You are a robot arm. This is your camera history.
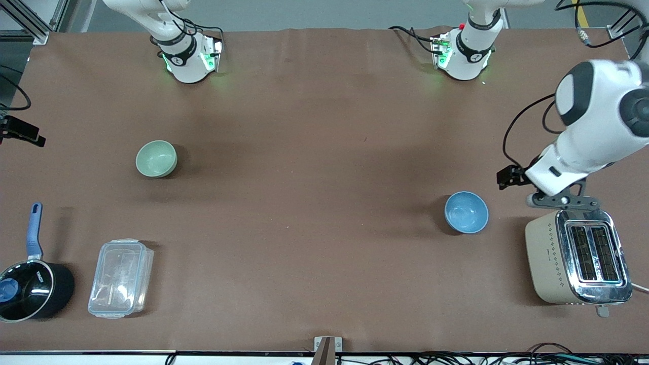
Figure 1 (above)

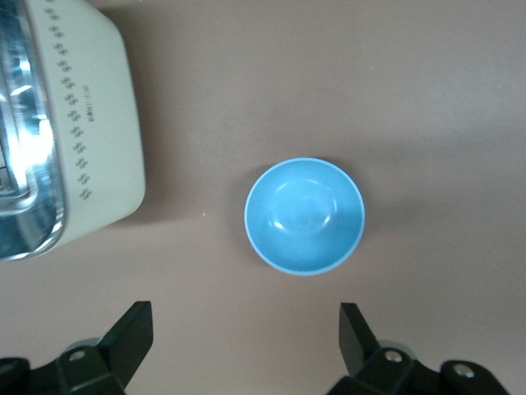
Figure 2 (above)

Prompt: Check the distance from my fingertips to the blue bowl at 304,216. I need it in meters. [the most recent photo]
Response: 0.245 m

